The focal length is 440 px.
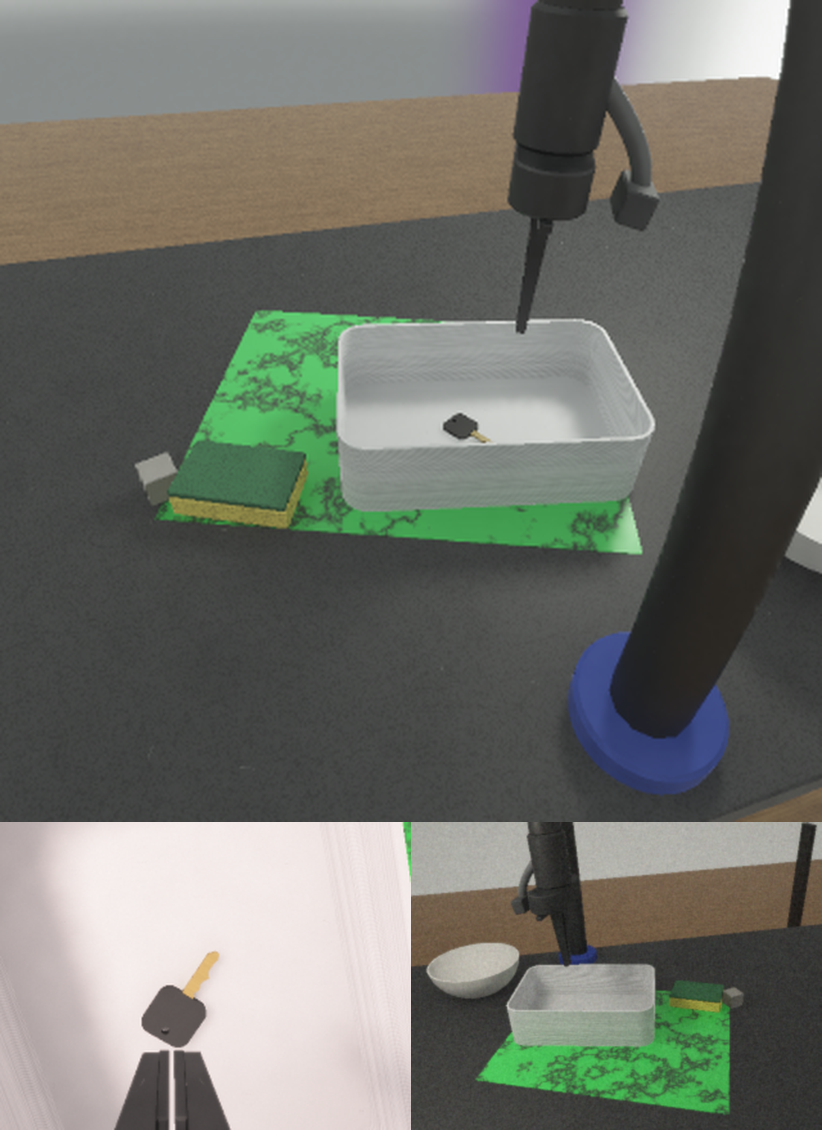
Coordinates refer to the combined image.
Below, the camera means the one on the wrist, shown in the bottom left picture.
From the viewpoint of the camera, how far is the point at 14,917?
201 mm

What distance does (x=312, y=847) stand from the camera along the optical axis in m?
0.205

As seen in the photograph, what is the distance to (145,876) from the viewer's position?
0.658 feet

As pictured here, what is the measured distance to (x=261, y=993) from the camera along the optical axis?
0.749 ft

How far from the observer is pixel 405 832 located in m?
0.210

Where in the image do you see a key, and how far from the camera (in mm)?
[178,1008], 222 mm

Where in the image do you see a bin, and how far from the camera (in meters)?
(124,899), 0.203 meters

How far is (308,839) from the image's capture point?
0.666 feet

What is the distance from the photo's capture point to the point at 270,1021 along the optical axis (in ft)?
0.769
